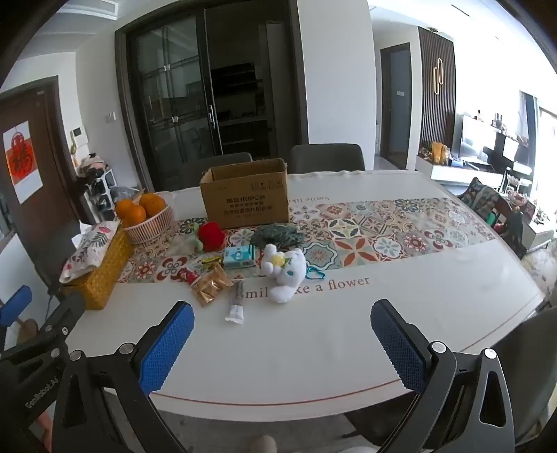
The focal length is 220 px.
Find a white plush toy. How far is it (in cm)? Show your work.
Pixel: (287, 268)
Edges: (277, 302), (286, 252)
Apparent size = √((286 − 277)² + (302 − 252)²) = 51 px
Physical size ≈ 10.1 cm
Depth = focal length × physical size ÷ apparent size = 220 × 10.1 ÷ 51 = 43.6 cm
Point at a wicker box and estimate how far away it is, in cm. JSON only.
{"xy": [109, 273], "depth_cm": 44.2}
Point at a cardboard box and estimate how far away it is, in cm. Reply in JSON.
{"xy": [246, 194], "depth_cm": 55.6}
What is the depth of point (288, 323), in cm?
36.7
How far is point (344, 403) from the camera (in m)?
0.239
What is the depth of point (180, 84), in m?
1.300
